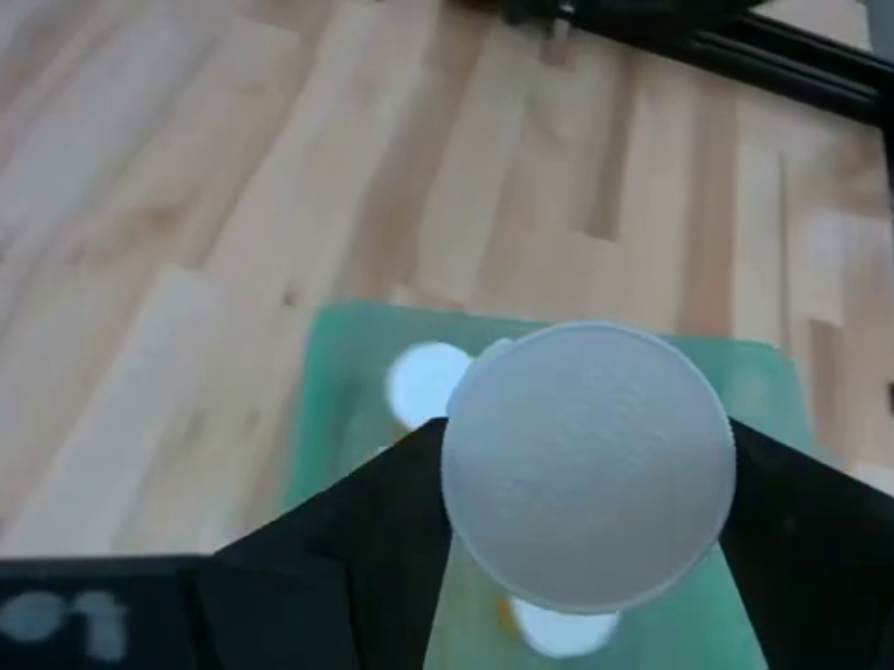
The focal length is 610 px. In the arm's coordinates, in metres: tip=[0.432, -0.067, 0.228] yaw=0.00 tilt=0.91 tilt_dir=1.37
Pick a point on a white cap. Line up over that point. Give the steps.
White cap: at (587, 468)
Going straight down, the gripper lands at: (587, 446)
Offset right in the picture ≈ -0.005 m
Offset up in the picture ≈ -0.009 m
Picture right, in the arm's axes = (cos(yaw), sin(yaw)) = (cos(0.00), sin(0.00)) = (1.000, 0.000)
Picture up, in the arm's axes = (-sin(yaw), cos(yaw)) = (0.000, 1.000)
Move = offset right × picture right + offset up × picture up = -0.005 × (1.000, 0.000) + (-0.009) × (0.000, 1.000) = (-0.005, -0.009) m
Goal = tip + move = (0.432, -0.067) + (-0.005, -0.009) = (0.427, -0.076) m
Length of the move = √((-0.005)² + (-0.009)²) = 0.010 m
Lined up already (within 0.02 m)? 0.010 < 0.02, so yes
